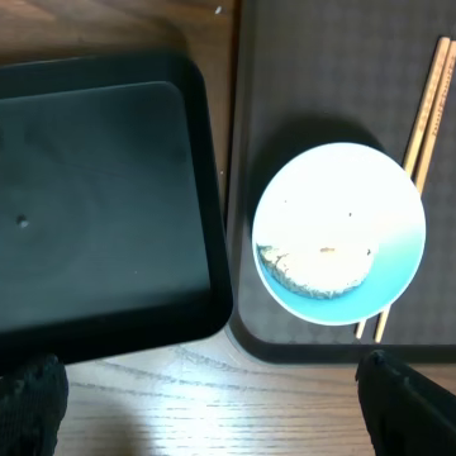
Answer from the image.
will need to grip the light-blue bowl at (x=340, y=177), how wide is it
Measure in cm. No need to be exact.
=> 12 cm
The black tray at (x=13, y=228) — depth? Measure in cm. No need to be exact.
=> 29 cm
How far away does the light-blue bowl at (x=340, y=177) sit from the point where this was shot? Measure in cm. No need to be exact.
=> 29 cm
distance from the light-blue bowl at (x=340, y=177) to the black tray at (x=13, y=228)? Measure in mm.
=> 234 mm
